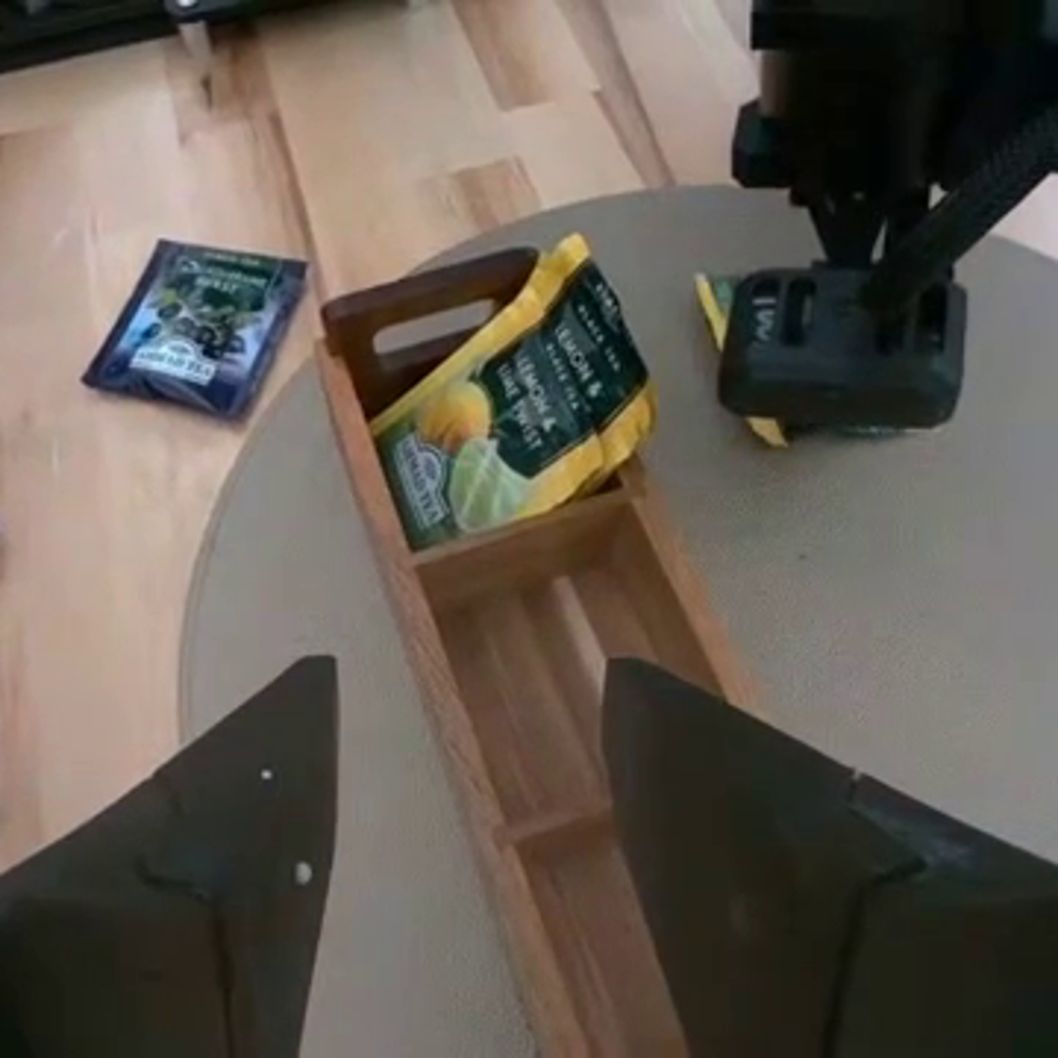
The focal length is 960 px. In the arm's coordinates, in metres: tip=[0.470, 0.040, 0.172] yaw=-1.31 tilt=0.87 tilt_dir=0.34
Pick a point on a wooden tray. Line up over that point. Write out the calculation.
Wooden tray: pixel (548, 598)
Spot straight below the gripper: (489, 887)
Offset right in the picture ≈ 0.023 m
Offset up in the picture ≈ 0.091 m
Picture right, in the arm's axes = (cos(yaw), sin(yaw)) = (cos(-1.31), sin(-1.31)) = (0.258, -0.966)
Picture up, in the arm's axes = (-sin(yaw), cos(yaw)) = (0.966, 0.258)
Move = offset right × picture right + offset up × picture up = 0.023 × (0.258, -0.966) + 0.091 × (0.966, 0.258) = (0.094, 0.001) m
Goal = tip + move = (0.470, 0.040) + (0.094, 0.001) = (0.564, 0.041) m
Length of the move = √(0.094² + 0.001²) = 0.094 m
Lined up before the move (within 0.02 m)? 0.094 ≥ 0.02, so no
